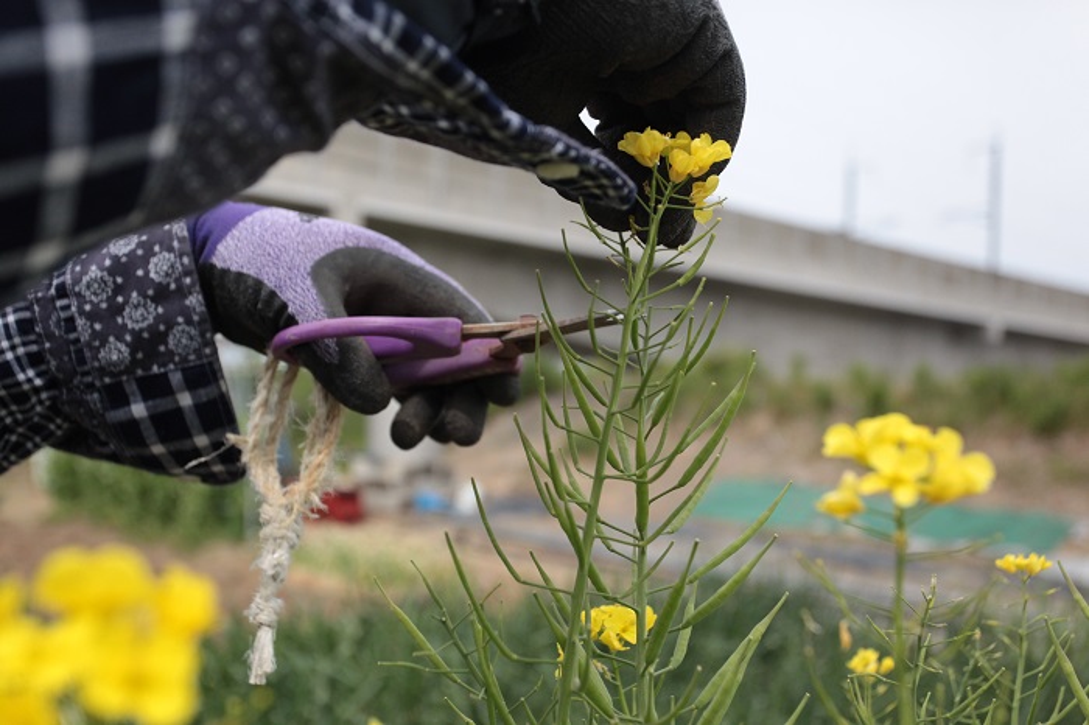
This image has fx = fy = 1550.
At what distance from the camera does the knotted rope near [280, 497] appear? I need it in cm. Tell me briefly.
Looks like 65.0 cm.
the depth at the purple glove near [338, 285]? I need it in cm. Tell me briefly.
72.9 cm or so.
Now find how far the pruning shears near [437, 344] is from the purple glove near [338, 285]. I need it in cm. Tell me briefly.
Approximately 6.0 cm.
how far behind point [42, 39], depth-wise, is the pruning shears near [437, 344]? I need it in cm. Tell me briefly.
Estimated 27.6 cm.
